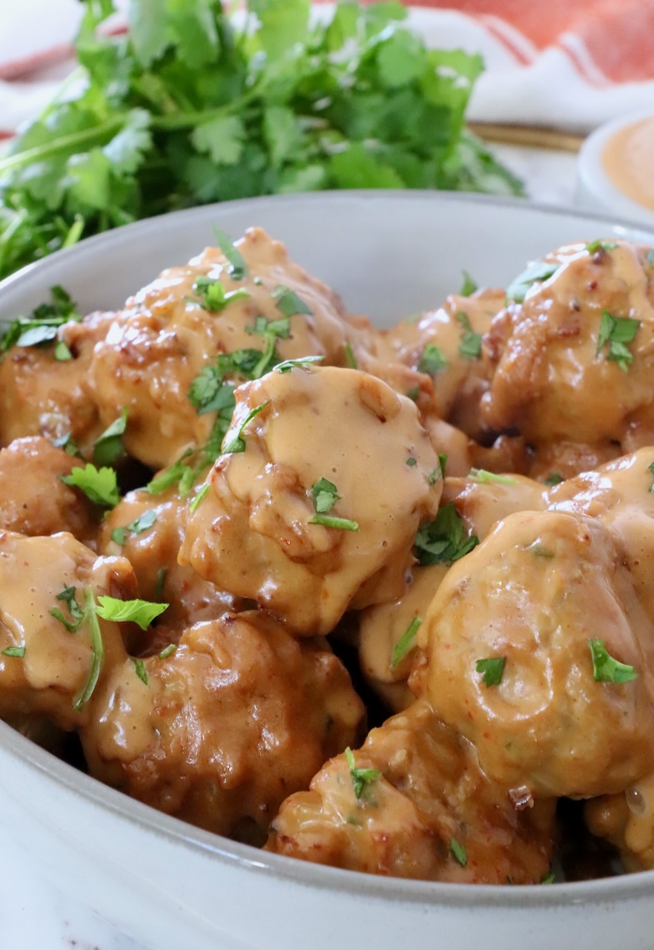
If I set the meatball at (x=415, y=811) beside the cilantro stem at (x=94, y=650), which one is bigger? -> The meatball
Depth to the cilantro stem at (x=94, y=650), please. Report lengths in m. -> Roughly 0.278 meters
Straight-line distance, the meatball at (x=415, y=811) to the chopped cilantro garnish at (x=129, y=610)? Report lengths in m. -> Roughly 0.061 meters
